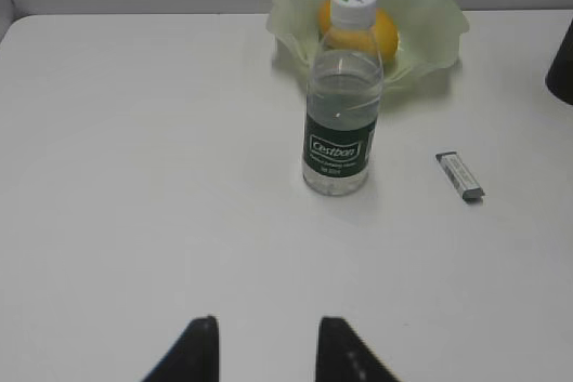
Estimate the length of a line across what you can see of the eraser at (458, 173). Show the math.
Physical span ≈ 5.7 cm
Opposite edges: (444, 152), (478, 203)
Apparent span = √((478 - 444)² + (203 - 152)²) = 61 px
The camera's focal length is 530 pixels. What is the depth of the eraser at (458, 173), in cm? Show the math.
Depth = focal length × physical span / apparent span = 530 × 5.7 / 61 = 49.5 cm
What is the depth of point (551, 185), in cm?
48.1
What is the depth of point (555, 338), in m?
0.381
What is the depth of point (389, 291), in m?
0.408
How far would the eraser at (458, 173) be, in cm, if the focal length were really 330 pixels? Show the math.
Depth = focal length × physical span / apparent span = 330 × 5.7 / 61 = 30.8 cm
